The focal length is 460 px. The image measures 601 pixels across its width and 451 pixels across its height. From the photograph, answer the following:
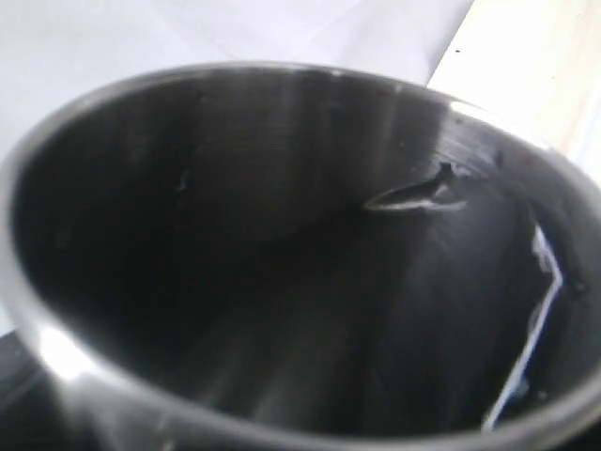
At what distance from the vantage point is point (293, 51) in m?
0.477

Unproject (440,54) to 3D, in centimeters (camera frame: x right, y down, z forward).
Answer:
(18.6, -19.8, 61.0)

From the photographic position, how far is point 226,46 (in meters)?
0.438

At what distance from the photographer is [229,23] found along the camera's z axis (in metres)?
0.439

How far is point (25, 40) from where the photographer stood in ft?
1.136

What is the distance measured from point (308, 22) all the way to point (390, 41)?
121 millimetres

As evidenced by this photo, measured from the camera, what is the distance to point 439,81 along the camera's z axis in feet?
1.894

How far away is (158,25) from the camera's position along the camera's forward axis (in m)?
0.404

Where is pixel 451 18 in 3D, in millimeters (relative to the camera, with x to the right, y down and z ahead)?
(203, -249, 622)

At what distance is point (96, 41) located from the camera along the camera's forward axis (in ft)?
1.230

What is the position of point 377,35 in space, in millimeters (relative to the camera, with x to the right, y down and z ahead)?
(92, -198, 543)

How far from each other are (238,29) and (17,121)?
0.684 feet

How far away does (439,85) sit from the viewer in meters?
0.573

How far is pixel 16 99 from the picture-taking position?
0.341 metres
